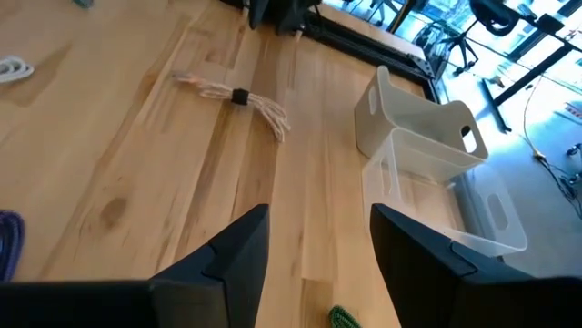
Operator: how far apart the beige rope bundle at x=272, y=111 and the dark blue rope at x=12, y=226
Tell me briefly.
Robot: Estimated: 11.9 in.
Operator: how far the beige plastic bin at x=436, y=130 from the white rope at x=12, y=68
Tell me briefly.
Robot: 24.2 in or so.
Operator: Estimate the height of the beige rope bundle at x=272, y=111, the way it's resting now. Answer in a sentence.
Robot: It's 0.9 in tall.
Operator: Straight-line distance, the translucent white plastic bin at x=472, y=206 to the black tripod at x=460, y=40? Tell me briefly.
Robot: Approximately 133.8 in.
